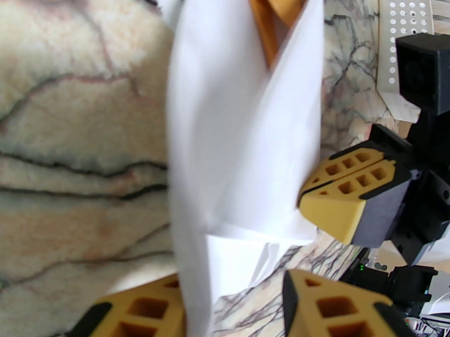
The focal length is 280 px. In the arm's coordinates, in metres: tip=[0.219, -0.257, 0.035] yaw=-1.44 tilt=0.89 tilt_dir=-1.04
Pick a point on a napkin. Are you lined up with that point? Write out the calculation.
Napkin: pixel (244, 123)
Spot straight below the gripper: (176, 244)
Gap right in the image ≈ 0.039 m
Gap up in the image ≈ 0.047 m
Image right, in the arm's axes = (cos(yaw), sin(yaw)) = (cos(-1.44), sin(-1.44)) = (0.130, -0.991)
Image up, in the arm's axes = (-sin(yaw), cos(yaw)) = (0.991, 0.130)
Move = gap right × image right + gap up × image up = 0.039 × (0.130, -0.991) + 0.047 × (0.991, 0.130) = (0.052, -0.033) m
New position = tip + move = (0.219, -0.257) + (0.052, -0.033) = (0.271, -0.290) m
Length of the move = √(0.052² + (-0.033)²) = 0.062 m
Lined up (within 0.02 m)? 0.062 ≥ 0.02, so no
